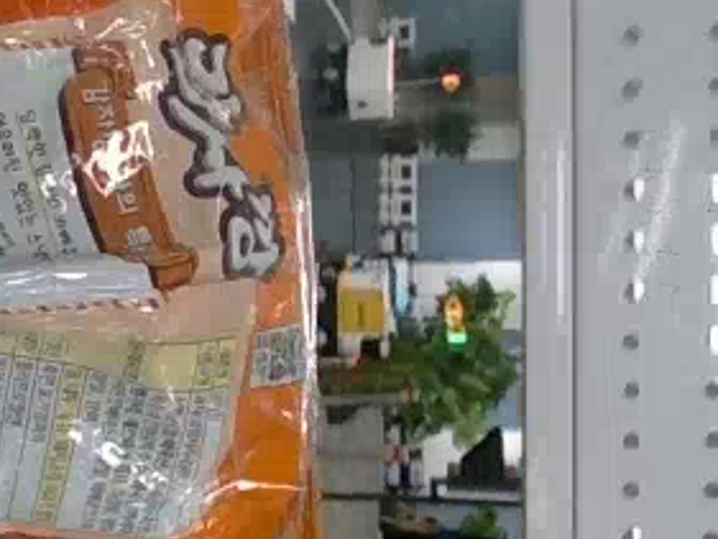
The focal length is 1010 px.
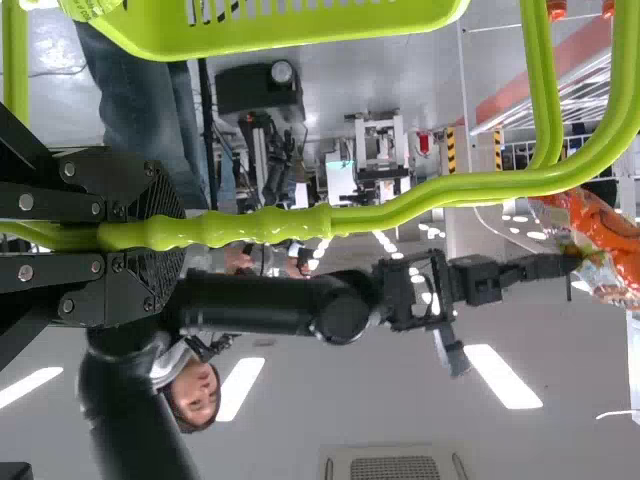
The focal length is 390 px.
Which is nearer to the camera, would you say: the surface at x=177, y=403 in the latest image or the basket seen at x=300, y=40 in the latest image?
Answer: basket seen at x=300, y=40 in the latest image
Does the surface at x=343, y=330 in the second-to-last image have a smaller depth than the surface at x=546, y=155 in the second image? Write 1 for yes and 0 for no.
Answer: 0
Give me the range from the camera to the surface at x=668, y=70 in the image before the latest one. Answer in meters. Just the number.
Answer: 0.326
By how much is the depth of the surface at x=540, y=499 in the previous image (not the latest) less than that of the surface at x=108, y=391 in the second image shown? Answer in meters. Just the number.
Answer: 0.101
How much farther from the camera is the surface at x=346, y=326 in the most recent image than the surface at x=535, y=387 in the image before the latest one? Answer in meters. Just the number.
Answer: 0.144
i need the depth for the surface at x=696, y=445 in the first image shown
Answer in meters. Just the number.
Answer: 0.335
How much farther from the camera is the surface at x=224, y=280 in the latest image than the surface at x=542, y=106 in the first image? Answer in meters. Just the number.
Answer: 0.170
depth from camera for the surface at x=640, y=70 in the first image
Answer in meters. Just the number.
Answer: 0.327
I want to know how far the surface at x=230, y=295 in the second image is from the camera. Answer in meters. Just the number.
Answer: 0.486
